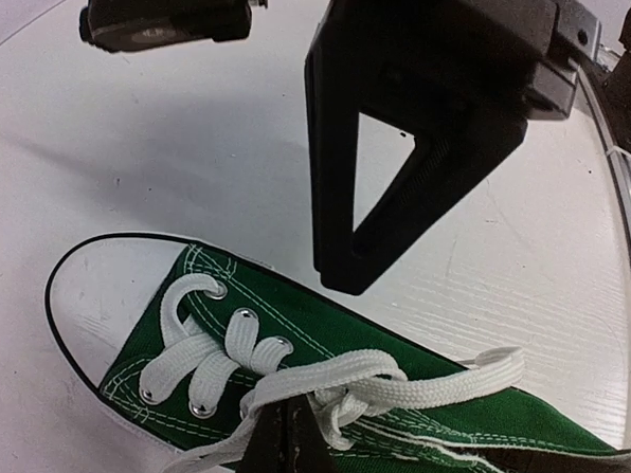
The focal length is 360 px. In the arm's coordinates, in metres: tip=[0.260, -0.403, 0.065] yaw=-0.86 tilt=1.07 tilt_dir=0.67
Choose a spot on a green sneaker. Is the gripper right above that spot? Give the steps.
Green sneaker: at (185, 334)
Spot straight below the gripper: (291, 401)
Error right in the picture ≈ -0.036 m
Error up in the picture ≈ 0.023 m
Picture right, in the arm's axes = (cos(yaw), sin(yaw)) = (cos(-0.86), sin(-0.86)) = (0.652, -0.758)
Picture up, in the arm's axes = (-sin(yaw), cos(yaw)) = (0.758, 0.652)
Move = error right · picture right + error up · picture up = -0.036 · (0.652, -0.758) + 0.023 · (0.758, 0.652) = (-0.006, 0.042) m
New position = tip + move = (0.260, -0.403) + (-0.006, 0.042) = (0.254, -0.361) m
Distance to move = √((-0.006)² + 0.042²) = 0.042 m
Lined up (within 0.02 m)? 0.042 ≥ 0.02, so no
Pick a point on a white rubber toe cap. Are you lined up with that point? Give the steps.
White rubber toe cap: at (103, 285)
Spot straight below the gripper: (291, 401)
Error right in the picture ≈ -0.073 m
Error up in the picture ≈ 0.041 m
Picture right, in the arm's axes = (cos(yaw), sin(yaw)) = (cos(-0.86), sin(-0.86)) = (0.652, -0.758)
Picture up, in the arm's axes = (-sin(yaw), cos(yaw)) = (0.758, 0.652)
Move = error right · picture right + error up · picture up = -0.073 · (0.652, -0.758) + 0.041 · (0.758, 0.652) = (-0.017, 0.082) m
New position = tip + move = (0.260, -0.403) + (-0.017, 0.082) = (0.243, -0.321) m
Distance to move = √((-0.017)² + 0.082²) = 0.084 m
Lined up (within 0.02 m)? 0.084 ≥ 0.02, so no
